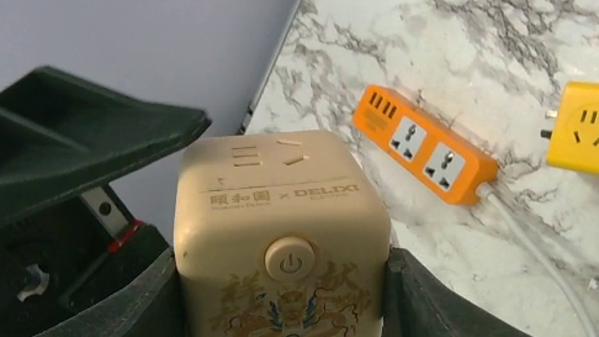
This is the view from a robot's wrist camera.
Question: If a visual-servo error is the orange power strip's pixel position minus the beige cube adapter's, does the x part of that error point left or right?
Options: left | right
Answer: right

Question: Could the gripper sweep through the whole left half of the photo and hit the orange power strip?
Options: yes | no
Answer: no

